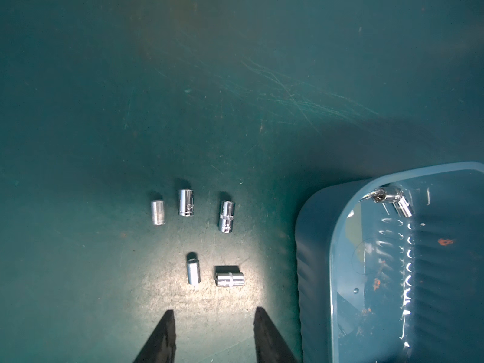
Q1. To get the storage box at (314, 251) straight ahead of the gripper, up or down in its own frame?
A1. down

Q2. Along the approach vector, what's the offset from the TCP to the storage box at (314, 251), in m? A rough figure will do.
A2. 0.05m

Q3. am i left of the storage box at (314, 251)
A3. yes

